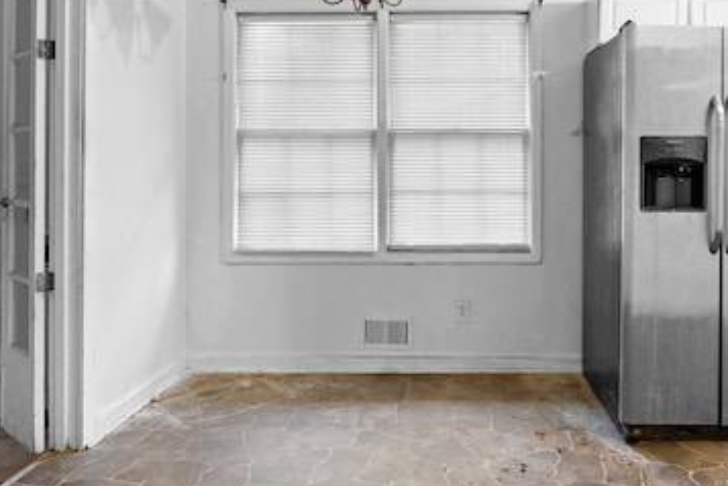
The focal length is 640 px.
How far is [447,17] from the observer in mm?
3782

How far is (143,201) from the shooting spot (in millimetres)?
3577

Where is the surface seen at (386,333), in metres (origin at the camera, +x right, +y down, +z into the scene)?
(0.15, 0.54, 3.99)

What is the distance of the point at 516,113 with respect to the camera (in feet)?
12.4

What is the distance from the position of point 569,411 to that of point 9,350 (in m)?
2.71

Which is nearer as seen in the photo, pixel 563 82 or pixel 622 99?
pixel 622 99

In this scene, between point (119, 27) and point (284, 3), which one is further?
point (284, 3)

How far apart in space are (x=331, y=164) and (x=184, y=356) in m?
1.46

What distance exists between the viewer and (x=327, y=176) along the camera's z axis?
4.01 m

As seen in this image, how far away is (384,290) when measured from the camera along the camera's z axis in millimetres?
3983

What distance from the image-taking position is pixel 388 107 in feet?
12.7

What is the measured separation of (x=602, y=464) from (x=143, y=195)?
8.60 ft

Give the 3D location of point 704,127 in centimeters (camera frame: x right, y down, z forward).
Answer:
(154, -52, 269)

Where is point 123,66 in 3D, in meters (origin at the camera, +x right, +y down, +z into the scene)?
(-1.18, -0.89, 3.30)

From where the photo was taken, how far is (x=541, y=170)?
376cm

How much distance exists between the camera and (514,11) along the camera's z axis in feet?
12.1

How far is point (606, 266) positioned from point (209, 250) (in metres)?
2.37

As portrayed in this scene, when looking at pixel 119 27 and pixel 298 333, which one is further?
pixel 298 333

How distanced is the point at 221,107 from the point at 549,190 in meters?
2.07

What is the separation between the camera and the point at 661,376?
9.32ft

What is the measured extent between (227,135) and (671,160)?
258 cm
